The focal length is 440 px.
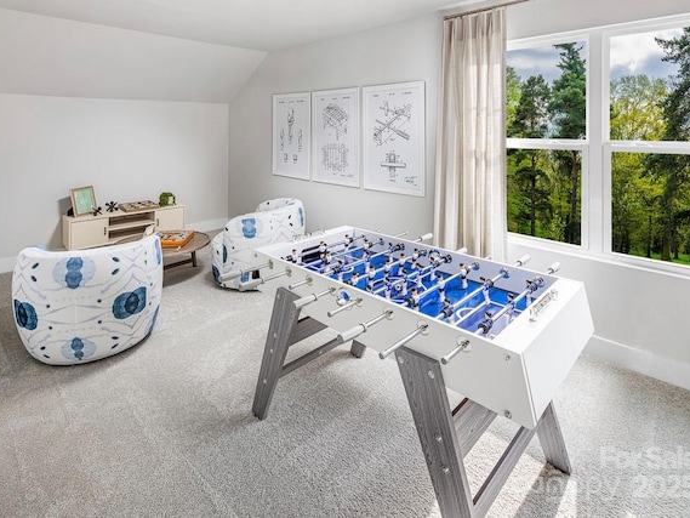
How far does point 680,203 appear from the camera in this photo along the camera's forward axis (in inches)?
103

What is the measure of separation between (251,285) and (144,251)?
1197mm

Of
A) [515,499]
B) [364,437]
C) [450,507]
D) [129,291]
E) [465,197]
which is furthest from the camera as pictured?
[465,197]

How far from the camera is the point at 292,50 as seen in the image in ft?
15.7

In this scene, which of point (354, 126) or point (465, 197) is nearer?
point (465, 197)

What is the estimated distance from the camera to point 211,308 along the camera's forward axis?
3.51 m

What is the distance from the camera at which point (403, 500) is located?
1711mm

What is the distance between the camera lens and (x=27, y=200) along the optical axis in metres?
4.40

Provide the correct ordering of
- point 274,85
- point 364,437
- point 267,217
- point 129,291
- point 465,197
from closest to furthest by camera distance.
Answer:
point 364,437 → point 129,291 → point 465,197 → point 267,217 → point 274,85

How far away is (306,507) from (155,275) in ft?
6.02

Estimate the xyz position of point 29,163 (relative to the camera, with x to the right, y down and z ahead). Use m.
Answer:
(-3.20, -0.97, 4.36)

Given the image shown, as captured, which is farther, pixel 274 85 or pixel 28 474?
pixel 274 85

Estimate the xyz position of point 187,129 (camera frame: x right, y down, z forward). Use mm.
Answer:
(-2040, -1677, 5592)

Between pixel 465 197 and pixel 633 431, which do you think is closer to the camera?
pixel 633 431

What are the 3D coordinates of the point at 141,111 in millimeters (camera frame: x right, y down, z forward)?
(-2429, -1762, 5143)

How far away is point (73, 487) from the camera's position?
1741 mm

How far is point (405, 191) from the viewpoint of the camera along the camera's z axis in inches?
151

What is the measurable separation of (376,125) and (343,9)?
1.00 metres

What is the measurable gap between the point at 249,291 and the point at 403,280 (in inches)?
89.5

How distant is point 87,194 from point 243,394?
353cm

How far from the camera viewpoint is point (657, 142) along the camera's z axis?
2.57m

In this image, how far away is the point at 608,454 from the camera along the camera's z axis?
1.96 metres

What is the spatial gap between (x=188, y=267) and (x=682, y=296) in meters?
4.04
